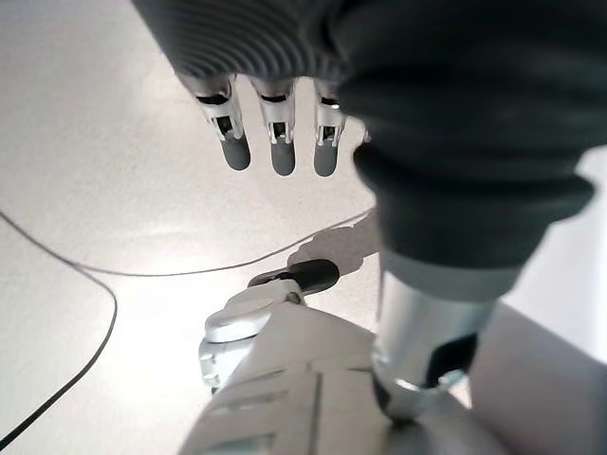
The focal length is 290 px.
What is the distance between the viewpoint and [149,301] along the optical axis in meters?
0.62

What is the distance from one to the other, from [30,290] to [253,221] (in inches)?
18.81

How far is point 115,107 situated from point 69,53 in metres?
0.15

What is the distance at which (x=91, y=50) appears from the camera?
0.64m

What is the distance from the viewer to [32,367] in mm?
604

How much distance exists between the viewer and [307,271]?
61.7cm

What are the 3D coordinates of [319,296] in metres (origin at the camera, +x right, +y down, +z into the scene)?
(0.048, 0.103, 0.666)

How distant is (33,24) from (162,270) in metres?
0.60

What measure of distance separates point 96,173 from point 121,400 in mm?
479

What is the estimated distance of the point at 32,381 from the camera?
23.73 inches

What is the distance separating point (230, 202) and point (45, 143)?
40.2 centimetres

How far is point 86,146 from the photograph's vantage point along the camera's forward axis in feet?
2.07

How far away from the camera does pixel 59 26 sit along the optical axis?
0.64m

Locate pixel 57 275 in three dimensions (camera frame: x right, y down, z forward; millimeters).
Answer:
(-501, 50, 616)

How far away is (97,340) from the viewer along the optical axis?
2.013 ft

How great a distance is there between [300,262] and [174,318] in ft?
0.97

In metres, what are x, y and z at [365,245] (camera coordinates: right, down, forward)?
(0.153, -0.014, 0.660)

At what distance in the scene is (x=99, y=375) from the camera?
2.005ft
